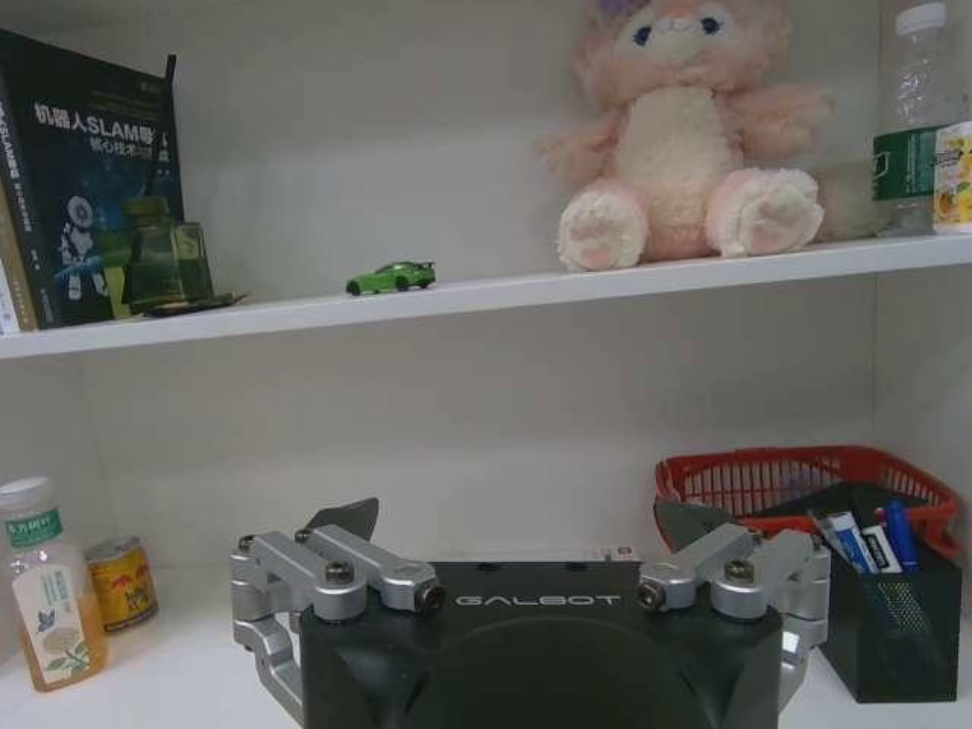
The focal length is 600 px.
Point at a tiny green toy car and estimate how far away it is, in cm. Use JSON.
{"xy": [392, 278], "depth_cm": 50.5}
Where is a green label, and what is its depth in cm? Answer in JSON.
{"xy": [35, 529], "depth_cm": 56.3}
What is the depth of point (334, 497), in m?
0.763
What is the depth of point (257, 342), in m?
0.733
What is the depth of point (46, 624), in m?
0.564
